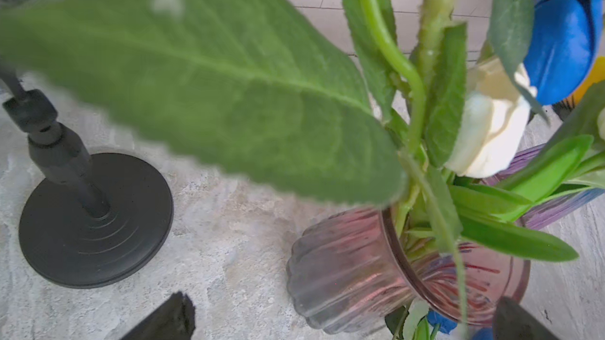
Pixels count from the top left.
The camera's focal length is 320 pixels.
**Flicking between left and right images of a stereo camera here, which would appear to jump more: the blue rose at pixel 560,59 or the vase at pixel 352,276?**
the blue rose

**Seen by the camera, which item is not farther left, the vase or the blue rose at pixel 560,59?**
the blue rose

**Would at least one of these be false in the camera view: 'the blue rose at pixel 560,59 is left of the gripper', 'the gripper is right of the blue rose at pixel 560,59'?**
yes

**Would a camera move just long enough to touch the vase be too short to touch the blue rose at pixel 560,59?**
no

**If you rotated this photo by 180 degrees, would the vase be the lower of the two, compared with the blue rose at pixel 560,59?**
no

